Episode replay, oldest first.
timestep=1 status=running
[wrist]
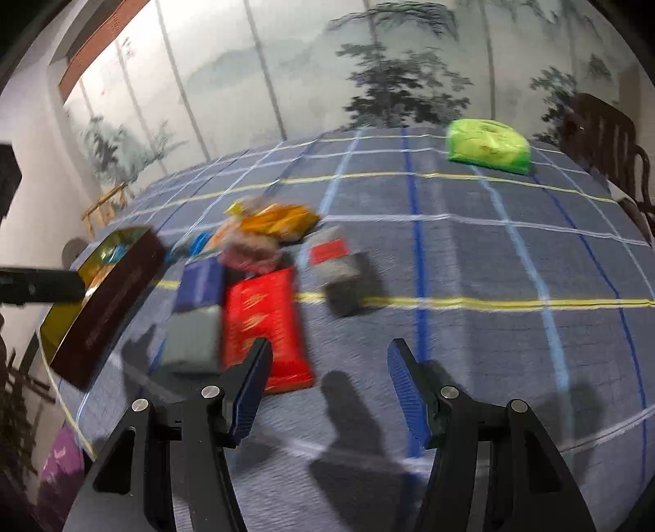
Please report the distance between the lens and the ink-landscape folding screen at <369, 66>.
73.9 cm
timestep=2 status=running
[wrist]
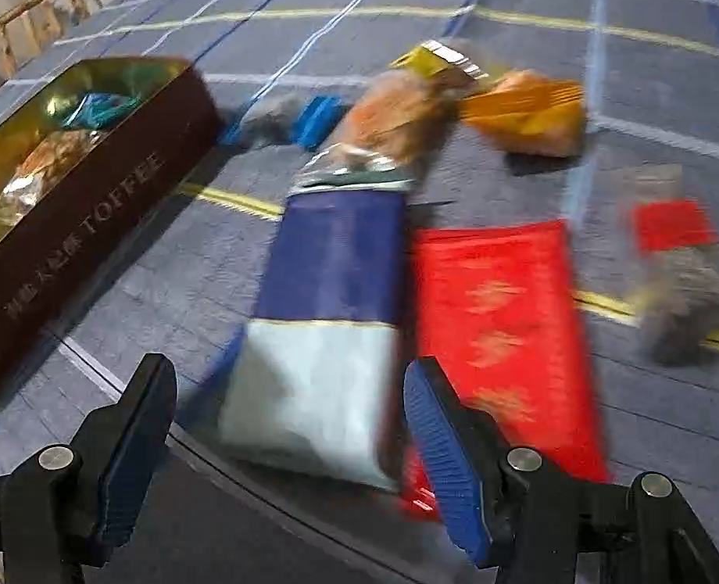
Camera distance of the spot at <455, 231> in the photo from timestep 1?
21.9 cm
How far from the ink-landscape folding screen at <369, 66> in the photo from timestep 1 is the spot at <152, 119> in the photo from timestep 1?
133.0 cm
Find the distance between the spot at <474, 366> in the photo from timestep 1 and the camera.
13.0 cm
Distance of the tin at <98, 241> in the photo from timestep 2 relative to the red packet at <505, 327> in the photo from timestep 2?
20.3 cm
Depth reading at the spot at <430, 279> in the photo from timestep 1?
18.5 cm
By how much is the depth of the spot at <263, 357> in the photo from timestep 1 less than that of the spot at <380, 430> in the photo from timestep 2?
3.6 cm
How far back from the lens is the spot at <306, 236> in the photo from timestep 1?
25.7 cm
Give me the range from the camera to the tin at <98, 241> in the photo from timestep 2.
22.8 cm
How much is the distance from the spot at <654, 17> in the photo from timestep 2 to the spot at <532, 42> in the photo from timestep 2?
11.6 cm
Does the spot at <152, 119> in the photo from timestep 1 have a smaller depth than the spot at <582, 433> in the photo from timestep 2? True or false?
false
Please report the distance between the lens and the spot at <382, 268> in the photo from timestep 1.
20.4 cm
